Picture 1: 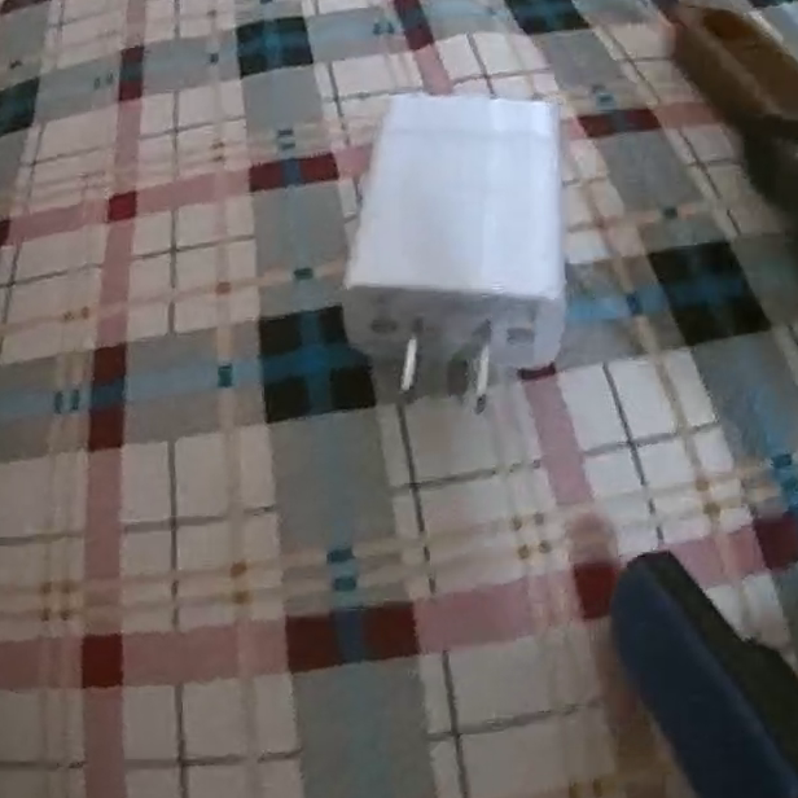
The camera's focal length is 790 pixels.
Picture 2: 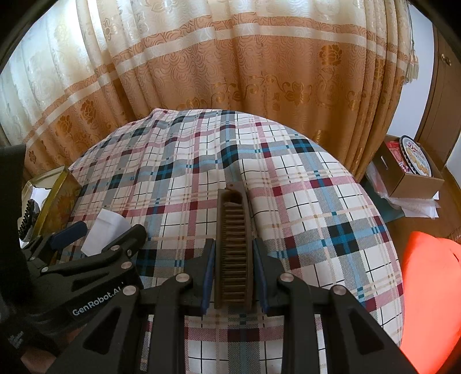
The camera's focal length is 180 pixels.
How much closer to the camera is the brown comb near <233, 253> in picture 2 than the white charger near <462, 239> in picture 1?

0.026 meters

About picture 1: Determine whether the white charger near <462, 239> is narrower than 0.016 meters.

no

